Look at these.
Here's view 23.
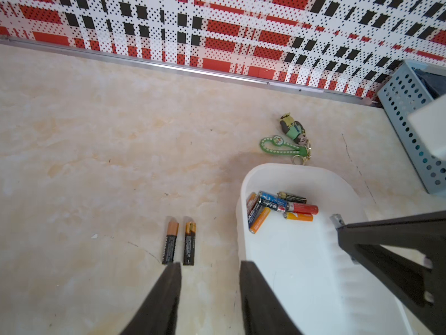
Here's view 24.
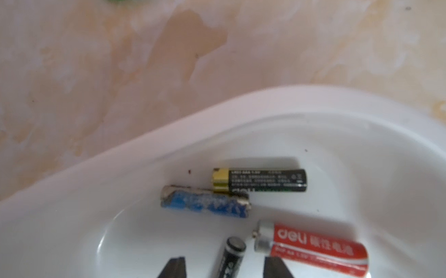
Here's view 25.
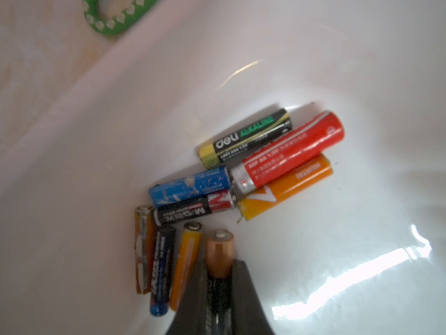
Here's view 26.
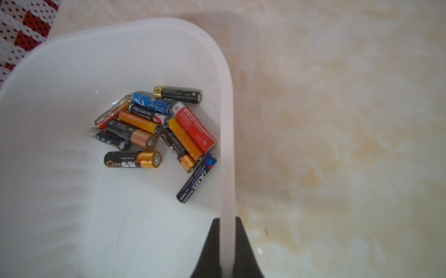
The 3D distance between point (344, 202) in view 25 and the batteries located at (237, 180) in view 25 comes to 5.1 cm.
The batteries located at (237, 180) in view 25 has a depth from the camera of 8.4 cm.
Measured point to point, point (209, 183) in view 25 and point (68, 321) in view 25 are 13.7 cm apart.
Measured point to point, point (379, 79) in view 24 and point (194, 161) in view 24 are 9.6 cm apart.
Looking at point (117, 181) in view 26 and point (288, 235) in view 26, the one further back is point (117, 181) in view 26.
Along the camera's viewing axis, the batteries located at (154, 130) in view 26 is 14.7 cm out.
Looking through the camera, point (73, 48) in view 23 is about 38.7 cm away.
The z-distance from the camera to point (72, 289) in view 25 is 12.0 cm.
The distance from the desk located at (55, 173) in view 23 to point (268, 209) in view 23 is 30.9 cm.
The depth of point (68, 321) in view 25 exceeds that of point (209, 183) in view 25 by 3.7 cm.
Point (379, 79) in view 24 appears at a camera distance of 10.9 cm.
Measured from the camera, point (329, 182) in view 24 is 11.1 cm away.
